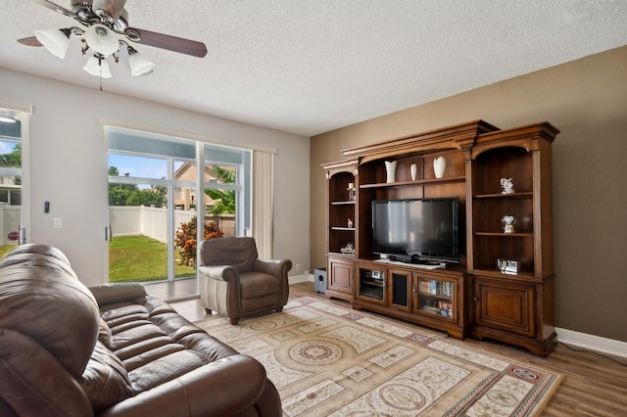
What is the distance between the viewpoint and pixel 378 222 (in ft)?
13.7

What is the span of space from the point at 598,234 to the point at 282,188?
4.28 metres

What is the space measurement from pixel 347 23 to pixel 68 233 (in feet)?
12.4

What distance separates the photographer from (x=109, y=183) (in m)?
4.14

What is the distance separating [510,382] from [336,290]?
2495mm

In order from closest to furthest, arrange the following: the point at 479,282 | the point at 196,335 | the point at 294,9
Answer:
the point at 196,335 < the point at 294,9 < the point at 479,282

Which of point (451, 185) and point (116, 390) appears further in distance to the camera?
point (451, 185)

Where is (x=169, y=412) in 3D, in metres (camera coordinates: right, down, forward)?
(-0.50, 0.71, 1.10)

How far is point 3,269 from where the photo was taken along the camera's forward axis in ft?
4.48

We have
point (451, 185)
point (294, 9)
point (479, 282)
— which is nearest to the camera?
point (294, 9)

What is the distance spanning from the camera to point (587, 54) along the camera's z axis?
9.76 feet

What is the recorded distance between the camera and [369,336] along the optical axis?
3248mm

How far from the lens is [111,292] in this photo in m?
2.71

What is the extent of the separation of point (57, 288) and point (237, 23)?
2.30m

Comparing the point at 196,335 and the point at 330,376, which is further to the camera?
the point at 330,376

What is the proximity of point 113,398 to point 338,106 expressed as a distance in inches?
160

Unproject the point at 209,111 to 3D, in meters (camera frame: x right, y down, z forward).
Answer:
(-1.53, -1.43, 4.65)

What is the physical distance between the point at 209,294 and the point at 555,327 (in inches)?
148

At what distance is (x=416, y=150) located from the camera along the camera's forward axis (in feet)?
12.2

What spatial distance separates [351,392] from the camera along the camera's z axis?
2236mm

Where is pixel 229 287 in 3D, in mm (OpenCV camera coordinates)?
(-936, 881, 3541)

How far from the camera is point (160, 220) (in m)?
4.99

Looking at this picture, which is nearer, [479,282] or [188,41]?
[188,41]
